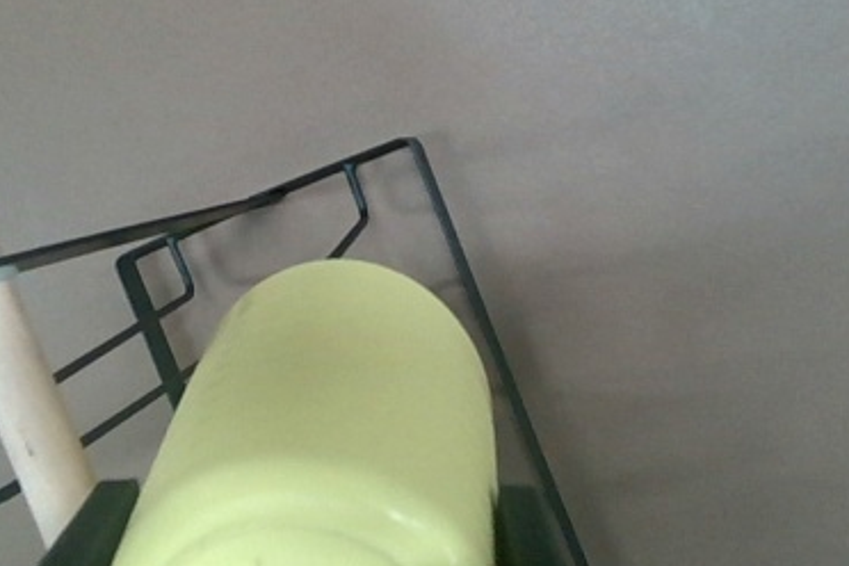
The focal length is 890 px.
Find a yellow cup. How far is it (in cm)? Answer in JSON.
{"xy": [309, 500], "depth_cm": 11.8}
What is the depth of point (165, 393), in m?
0.366
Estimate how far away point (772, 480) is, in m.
0.313
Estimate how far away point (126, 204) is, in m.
0.367
